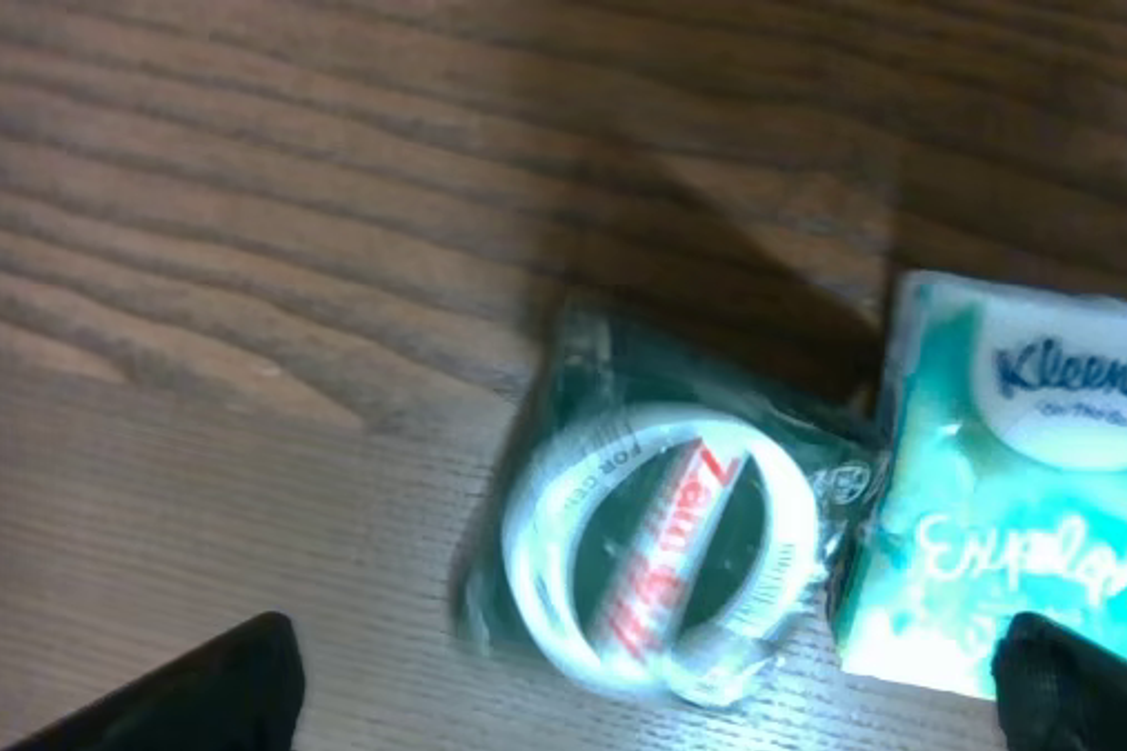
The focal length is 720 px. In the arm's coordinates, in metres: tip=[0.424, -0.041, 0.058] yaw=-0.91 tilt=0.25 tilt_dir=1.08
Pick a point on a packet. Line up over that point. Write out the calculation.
Packet: at (1063, 401)
Spot straight below the gripper: (655, 559)
Error right in the image ≈ 0.065 m
Error up in the image ≈ 0.029 m
Image right, in the arm's axes = (cos(yaw), sin(yaw)) = (cos(-0.91), sin(-0.91)) = (0.614, -0.790)
Image up, in the arm's axes = (-sin(yaw), cos(yaw)) = (0.790, 0.614)
Move = error right · image right + error up · image up = 0.065 · (0.614, -0.790) + 0.029 · (0.790, 0.614) = (0.063, -0.034) m
Target = tip + move = (0.424, -0.041) + (0.063, -0.034) = (0.487, -0.075) m
Distance to move = √(0.063² + (-0.034)²) = 0.072 m
Lined up to begin with (within 0.02 m)? 0.072 ≥ 0.02, so no
